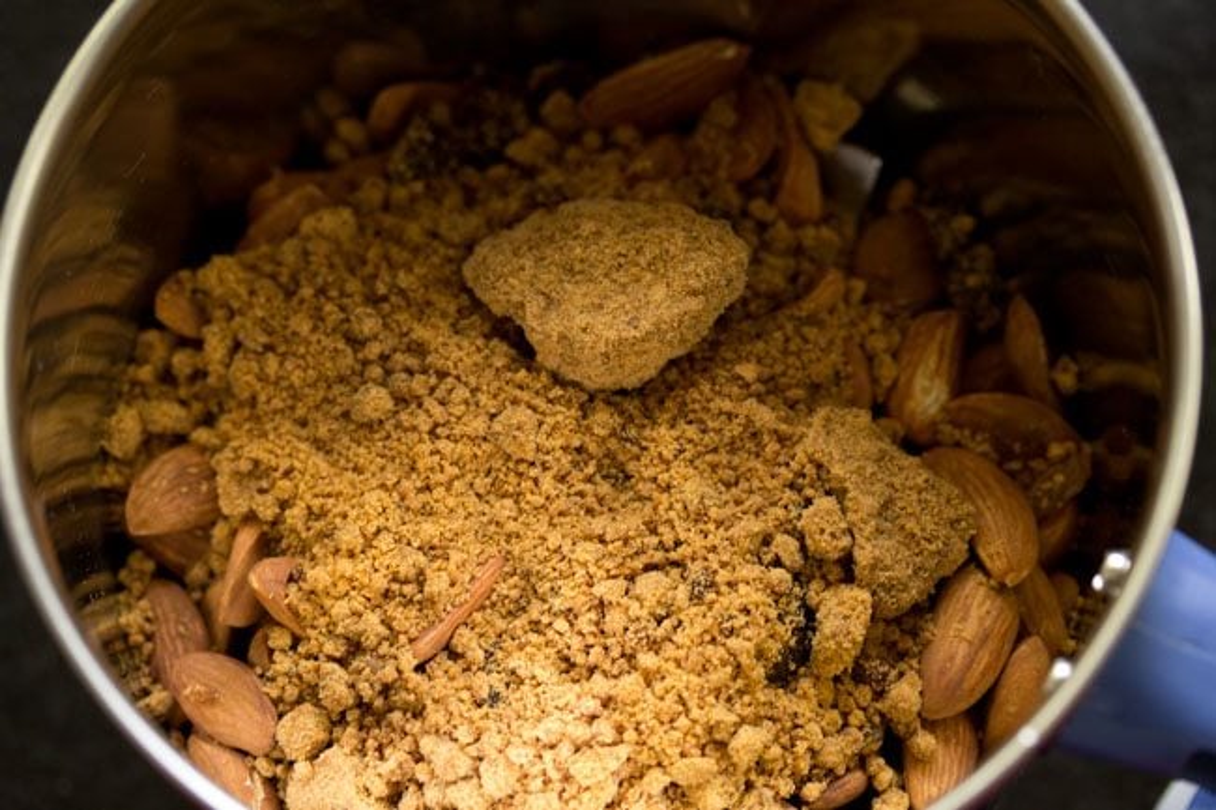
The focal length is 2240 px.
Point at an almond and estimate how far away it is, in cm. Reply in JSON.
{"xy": [666, 85], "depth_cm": 30.5}
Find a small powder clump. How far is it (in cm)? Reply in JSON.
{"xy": [610, 287], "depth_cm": 28.2}
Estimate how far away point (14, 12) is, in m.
0.341
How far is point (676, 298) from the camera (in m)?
0.280
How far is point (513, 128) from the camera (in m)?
0.310
